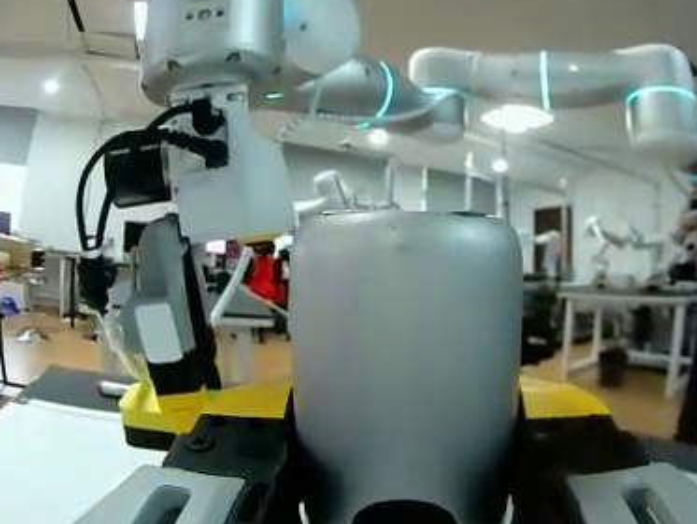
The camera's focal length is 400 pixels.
Input: How long would a straight line from the probe seen at column 408, row 347 to the spot at pixel column 483, row 468 be? Answer in cm. Roughly is fine. Say it as you would aloud.
Output: three centimetres
Input: 5 centimetres — is the probe seen at column 408, row 347 closer than that to the camera? Yes or no?
Output: no
Input: is the spot at pixel column 483, row 468 closer than 10 centimetres to the camera
Yes or no?
Output: yes
Input: what is distance of the spot at pixel column 604, row 55 to the camera
Answer in cm. Roughly is fine. Say it as you would aloud.
Output: forty-six centimetres
Input: From the camera, how far is the spot at pixel column 333, row 98? Answer in cm. Roughly is fine. Say it as you would aloud.
Output: forty-six centimetres
Input: which is nearer, the spot at pixel column 249, row 34 or the spot at pixel column 421, row 408
Output: the spot at pixel column 421, row 408
Input: Range to the spot at pixel column 96, row 386? Answer in cm. Roughly is fine. Say it as you would aloud.
Output: forty-four centimetres
